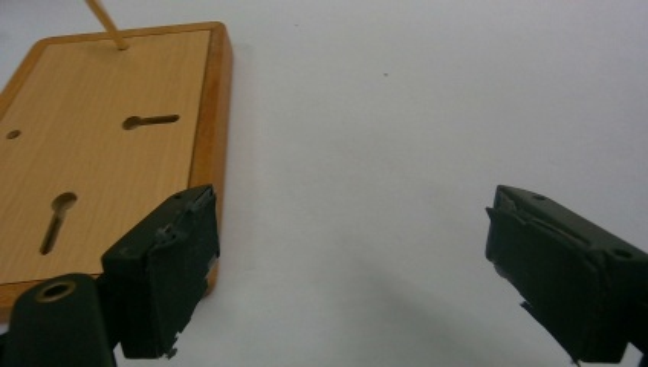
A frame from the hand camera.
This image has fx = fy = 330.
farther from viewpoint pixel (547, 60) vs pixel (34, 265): pixel (547, 60)
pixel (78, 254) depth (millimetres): 126
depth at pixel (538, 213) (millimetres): 74
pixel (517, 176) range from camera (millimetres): 166
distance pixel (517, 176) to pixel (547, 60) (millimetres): 104
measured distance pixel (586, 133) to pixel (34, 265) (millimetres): 264
